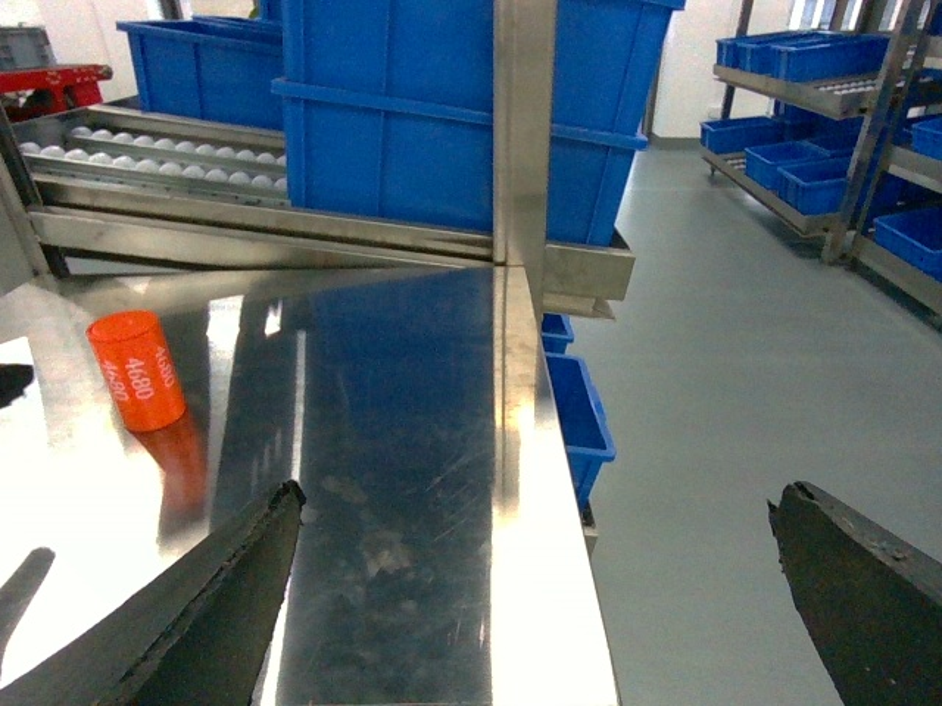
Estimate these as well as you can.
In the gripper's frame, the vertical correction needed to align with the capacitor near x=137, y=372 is 0.151 meters down.
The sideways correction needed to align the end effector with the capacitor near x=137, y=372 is 0.268 meters to the left.
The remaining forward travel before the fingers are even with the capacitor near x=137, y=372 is 0.292 meters.
